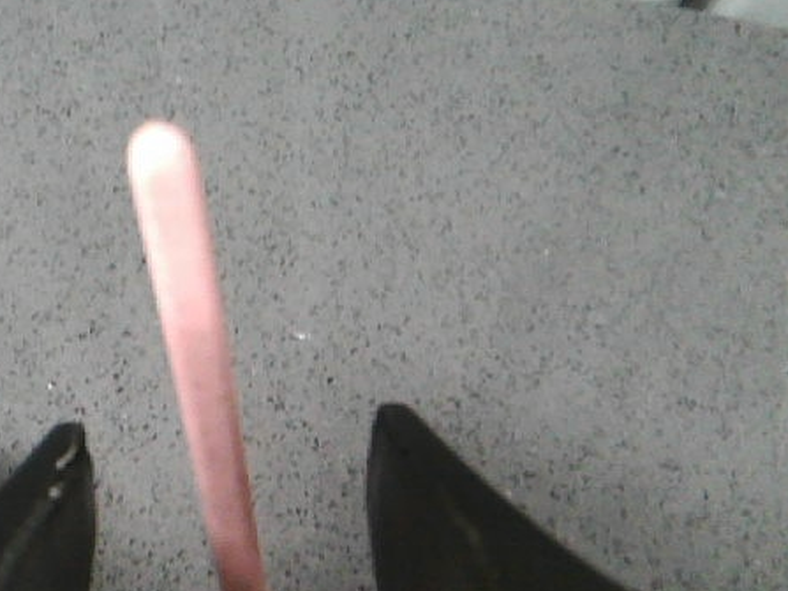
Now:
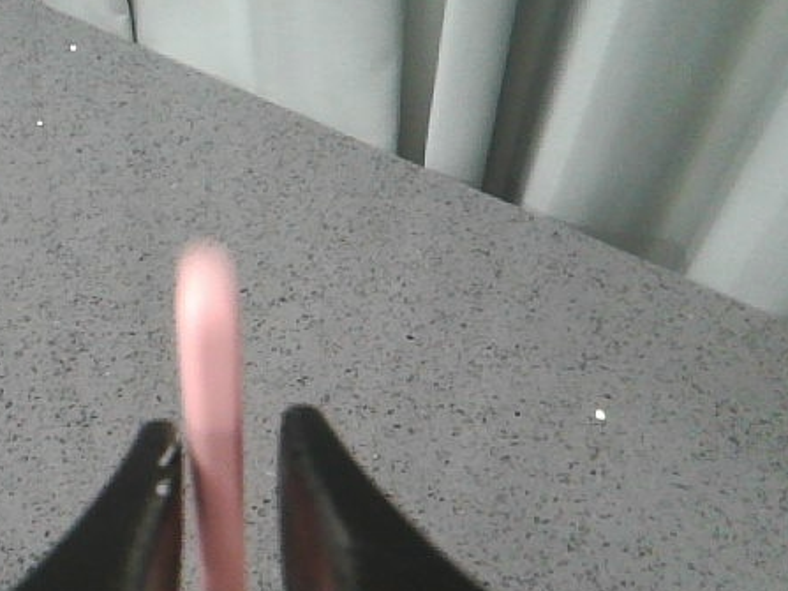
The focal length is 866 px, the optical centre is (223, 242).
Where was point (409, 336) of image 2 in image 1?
out of view
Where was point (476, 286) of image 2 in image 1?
out of view
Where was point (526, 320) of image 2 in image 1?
[108, 10]
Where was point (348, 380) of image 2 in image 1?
out of view
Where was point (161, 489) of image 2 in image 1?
on the gripper
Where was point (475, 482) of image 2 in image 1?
[56, 173]
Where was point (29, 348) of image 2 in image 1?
out of view
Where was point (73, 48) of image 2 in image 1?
out of view
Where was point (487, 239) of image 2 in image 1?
out of view
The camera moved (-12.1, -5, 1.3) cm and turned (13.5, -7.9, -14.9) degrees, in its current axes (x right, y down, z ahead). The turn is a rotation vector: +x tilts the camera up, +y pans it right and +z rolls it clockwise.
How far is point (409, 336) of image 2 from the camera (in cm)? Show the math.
In image 1: out of view, so can't triangulate
Depth ≈ 39.9 cm
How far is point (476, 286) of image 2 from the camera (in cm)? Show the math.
In image 1: out of view, so can't triangulate
Depth ≈ 42.1 cm
